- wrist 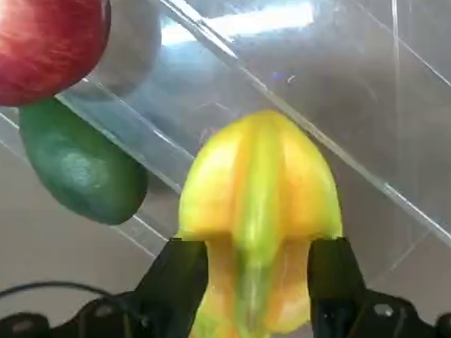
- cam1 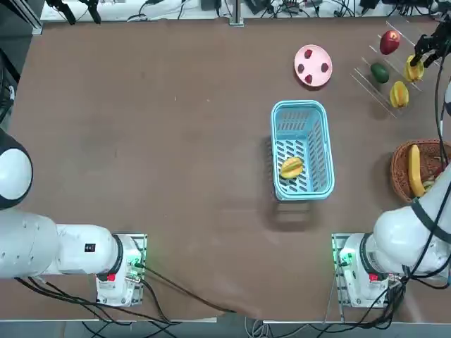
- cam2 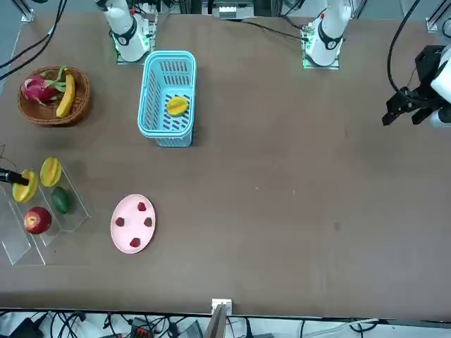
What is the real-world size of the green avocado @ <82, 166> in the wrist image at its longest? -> 8.6cm.
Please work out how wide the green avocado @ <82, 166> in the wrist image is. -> 4.6cm.
